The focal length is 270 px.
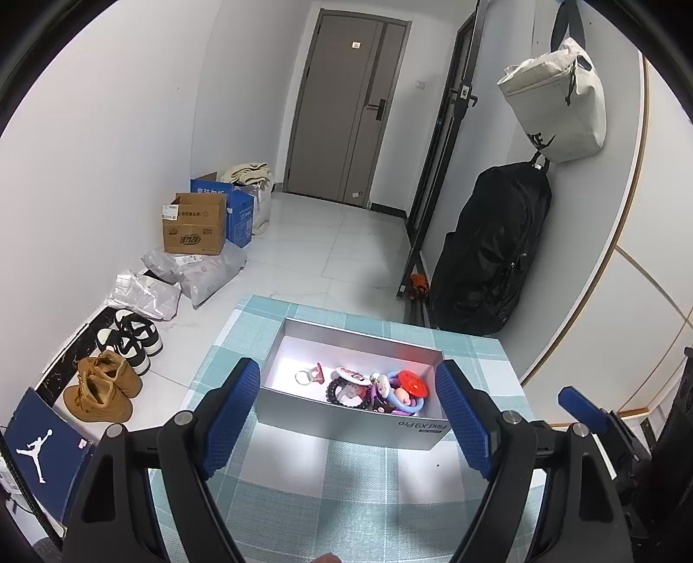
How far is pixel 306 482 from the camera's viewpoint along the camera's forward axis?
0.19 meters

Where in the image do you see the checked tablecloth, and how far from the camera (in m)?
[347, 498], 0.183 m

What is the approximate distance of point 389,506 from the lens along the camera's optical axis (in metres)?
0.18

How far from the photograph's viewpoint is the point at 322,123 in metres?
2.05

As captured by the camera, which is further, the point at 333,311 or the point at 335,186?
the point at 335,186

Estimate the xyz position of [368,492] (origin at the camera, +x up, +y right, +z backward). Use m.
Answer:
(-0.176, 0.020, -0.191)

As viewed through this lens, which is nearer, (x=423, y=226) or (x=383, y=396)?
(x=383, y=396)

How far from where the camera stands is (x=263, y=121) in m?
1.64

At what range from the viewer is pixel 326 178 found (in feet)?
7.69

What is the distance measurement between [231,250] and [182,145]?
562 mm

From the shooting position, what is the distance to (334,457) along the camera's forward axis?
216mm

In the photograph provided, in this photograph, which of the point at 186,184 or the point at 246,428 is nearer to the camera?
the point at 246,428

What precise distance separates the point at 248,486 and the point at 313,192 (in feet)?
8.35

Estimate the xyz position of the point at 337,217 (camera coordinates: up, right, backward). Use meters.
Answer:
(0.626, -0.071, -2.075)

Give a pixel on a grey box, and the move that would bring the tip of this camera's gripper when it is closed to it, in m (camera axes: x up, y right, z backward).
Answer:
(347, 418), offset (-0.068, 0.001, -0.077)

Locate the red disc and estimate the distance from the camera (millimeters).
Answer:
[412,383], 276 millimeters

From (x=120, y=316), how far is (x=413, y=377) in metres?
0.96

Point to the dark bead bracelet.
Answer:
[342, 392]

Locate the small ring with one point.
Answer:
[303, 376]

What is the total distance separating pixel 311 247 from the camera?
1544mm

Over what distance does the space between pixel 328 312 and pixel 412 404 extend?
19.0cm

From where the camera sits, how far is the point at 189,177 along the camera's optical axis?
103.6 cm
